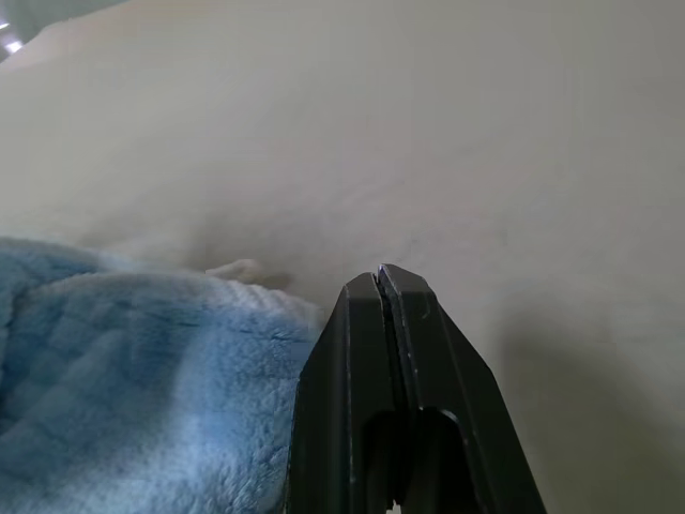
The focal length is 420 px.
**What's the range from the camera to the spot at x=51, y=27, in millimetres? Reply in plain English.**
The camera sees the spot at x=51, y=27 at a depth of 840 mm.

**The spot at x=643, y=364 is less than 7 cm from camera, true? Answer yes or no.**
No

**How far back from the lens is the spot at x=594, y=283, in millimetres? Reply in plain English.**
The distance from the camera to the spot at x=594, y=283 is 134 mm.

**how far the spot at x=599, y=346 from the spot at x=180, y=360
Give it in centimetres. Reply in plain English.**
The Euclidean distance from the spot at x=599, y=346 to the spot at x=180, y=360 measures 11.6 cm.

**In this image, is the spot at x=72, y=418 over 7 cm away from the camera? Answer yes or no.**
Yes

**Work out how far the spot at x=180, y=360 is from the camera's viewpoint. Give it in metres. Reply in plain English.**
Seen from the camera, the spot at x=180, y=360 lies at a depth of 0.105 m.

